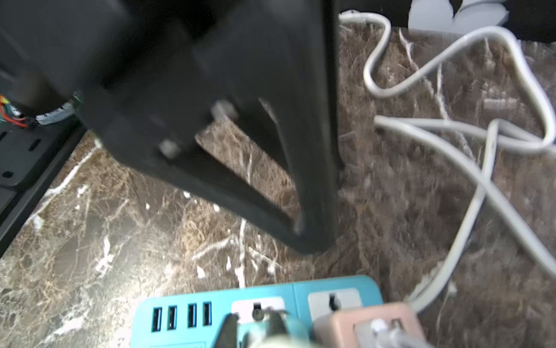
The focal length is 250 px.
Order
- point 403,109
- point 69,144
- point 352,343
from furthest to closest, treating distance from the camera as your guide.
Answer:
point 403,109 > point 69,144 > point 352,343

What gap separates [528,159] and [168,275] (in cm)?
36.3

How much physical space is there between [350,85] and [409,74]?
0.081m

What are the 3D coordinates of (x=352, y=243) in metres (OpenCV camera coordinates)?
(0.060, 0.055, 0.218)

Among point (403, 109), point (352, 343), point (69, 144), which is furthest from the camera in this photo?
point (403, 109)

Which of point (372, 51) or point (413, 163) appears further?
point (372, 51)

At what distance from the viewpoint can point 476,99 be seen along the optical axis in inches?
13.03

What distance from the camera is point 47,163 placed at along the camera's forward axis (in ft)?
0.732

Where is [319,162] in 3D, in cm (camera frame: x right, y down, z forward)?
(1.0, -0.3, 6.7)

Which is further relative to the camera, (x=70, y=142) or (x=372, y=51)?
(x=372, y=51)

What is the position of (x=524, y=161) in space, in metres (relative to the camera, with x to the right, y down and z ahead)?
(0.245, -0.011, 0.286)

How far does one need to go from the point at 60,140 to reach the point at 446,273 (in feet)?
1.214

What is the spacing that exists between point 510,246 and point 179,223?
0.280 m

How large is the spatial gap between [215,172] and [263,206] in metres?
0.020

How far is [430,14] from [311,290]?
467 mm

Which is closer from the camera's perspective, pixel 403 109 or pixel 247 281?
pixel 247 281

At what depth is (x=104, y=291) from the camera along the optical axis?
0.174m

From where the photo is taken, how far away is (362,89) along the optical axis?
12.71 inches

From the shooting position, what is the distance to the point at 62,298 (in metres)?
0.167

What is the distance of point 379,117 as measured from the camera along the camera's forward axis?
28.3 centimetres

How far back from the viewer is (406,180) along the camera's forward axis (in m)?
0.258

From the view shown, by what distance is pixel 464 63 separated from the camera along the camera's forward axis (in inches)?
14.45

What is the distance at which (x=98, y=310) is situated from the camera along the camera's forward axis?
0.167 meters
